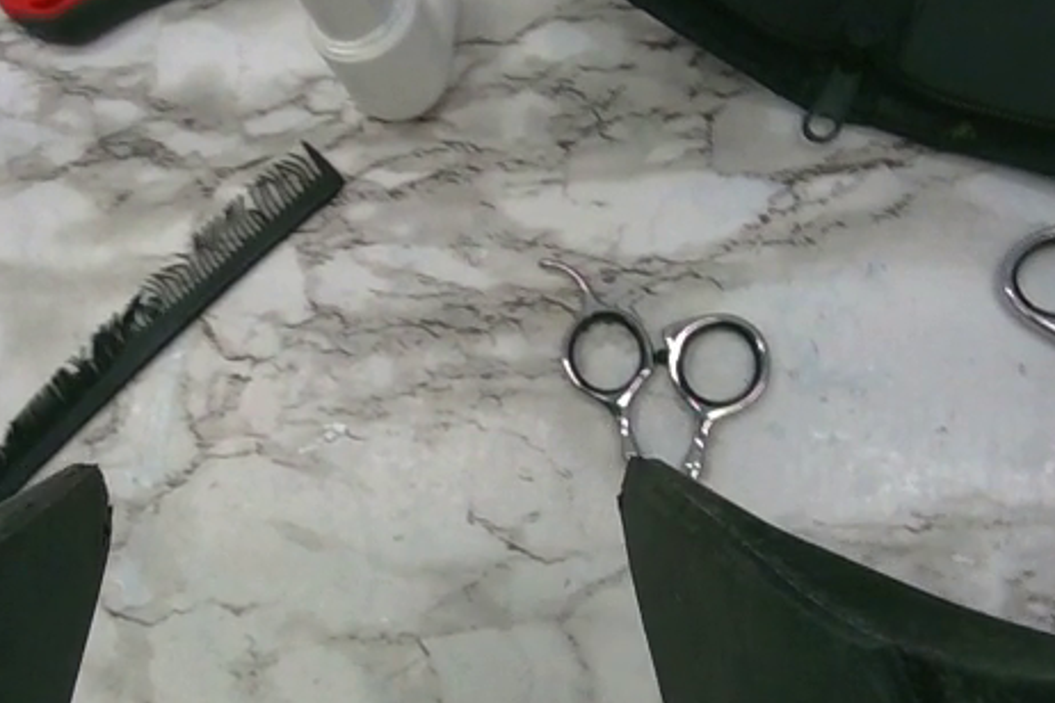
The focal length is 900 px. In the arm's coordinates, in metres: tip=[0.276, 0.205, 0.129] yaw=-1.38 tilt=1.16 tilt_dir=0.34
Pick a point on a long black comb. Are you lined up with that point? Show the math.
Long black comb: pixel (293, 188)
Going straight down, the gripper lands at: (510, 535)
Gap right in the picture: about -0.065 m
Gap up in the picture: about 0.114 m
Picture right, in the arm's axes = (cos(yaw), sin(yaw)) = (cos(-1.38), sin(-1.38)) = (0.190, -0.982)
Picture up, in the arm's axes = (-sin(yaw), cos(yaw)) = (0.982, 0.190)
Move = gap right * picture right + gap up * picture up = -0.065 * (0.190, -0.982) + 0.114 * (0.982, 0.190) = (0.100, 0.085) m
Target = tip + move = (0.276, 0.205) + (0.100, 0.085) = (0.376, 0.290) m
Length of the move = sqrt(0.100^2 + 0.085^2) = 0.131 m
Lined up (within 0.02 m)? 0.131 >= 0.02, so no
